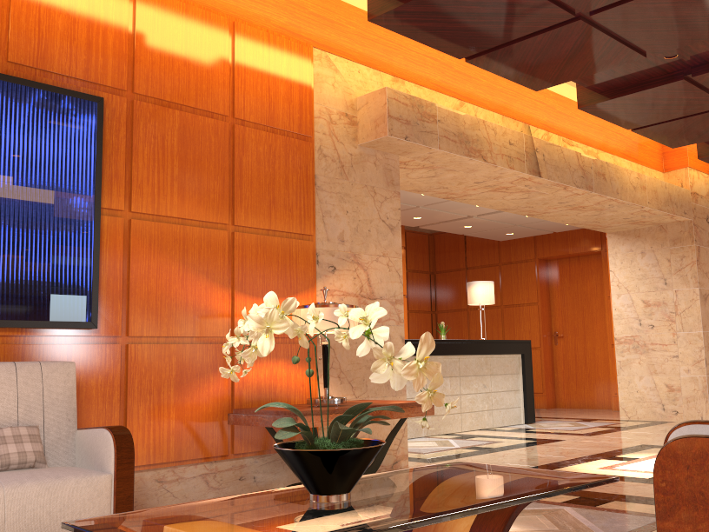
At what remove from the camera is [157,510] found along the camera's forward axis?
2172 mm

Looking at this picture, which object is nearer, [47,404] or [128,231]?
[47,404]

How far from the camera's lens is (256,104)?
19.0ft

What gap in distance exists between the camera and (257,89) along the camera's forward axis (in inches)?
229

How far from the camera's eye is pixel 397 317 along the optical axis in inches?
264

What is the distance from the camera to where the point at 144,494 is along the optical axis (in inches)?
193

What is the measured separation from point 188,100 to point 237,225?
37.0 inches

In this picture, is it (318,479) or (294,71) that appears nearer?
(318,479)

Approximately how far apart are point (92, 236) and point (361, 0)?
11.3ft

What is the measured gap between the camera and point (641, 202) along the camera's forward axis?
374 inches

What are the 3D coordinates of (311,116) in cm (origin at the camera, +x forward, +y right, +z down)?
(618, -35, -121)

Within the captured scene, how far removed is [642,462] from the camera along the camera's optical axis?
6422mm

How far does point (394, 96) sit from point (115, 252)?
276 centimetres

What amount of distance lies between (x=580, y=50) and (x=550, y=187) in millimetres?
2520

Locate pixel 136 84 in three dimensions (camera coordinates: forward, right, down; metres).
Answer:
(5.12, -1.44, -1.20)

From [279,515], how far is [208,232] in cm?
355

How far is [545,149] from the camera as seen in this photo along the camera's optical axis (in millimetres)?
8044

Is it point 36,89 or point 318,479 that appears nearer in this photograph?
point 318,479

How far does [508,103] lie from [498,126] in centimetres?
92

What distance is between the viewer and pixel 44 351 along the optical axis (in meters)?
4.52

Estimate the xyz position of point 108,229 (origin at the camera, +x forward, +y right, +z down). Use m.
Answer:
(4.87, -1.54, -0.23)

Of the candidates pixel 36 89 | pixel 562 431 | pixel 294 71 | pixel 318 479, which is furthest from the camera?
pixel 562 431

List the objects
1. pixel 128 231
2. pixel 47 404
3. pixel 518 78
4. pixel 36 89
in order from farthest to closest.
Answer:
1. pixel 518 78
2. pixel 128 231
3. pixel 36 89
4. pixel 47 404
